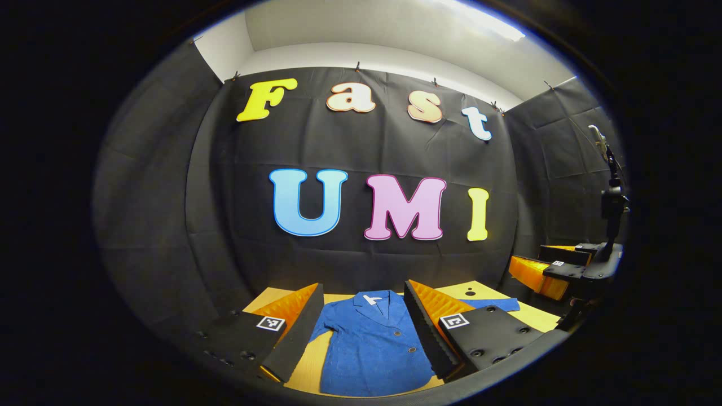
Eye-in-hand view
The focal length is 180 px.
Relative to the camera, the spot at pixel <368, 207> sits at a depth of 0.776 meters.
The camera is separated from the spot at pixel <354, 113> by 0.790 meters.
The distance from the camera to the spot at pixel <330, 234> is 0.766 meters.
A straight line from the spot at pixel <460, 110> to the spot at pixel <354, 113> would be 0.676 meters long.
distance from the spot at pixel <330, 234> to the spot at pixel <280, 186> is roughly 0.328 meters
The range from the camera to the spot at pixel <460, 110> is 0.849 meters.
Along the optical axis, the spot at pixel <280, 186> is offset behind the spot at pixel <377, 329> by 0.303 meters.
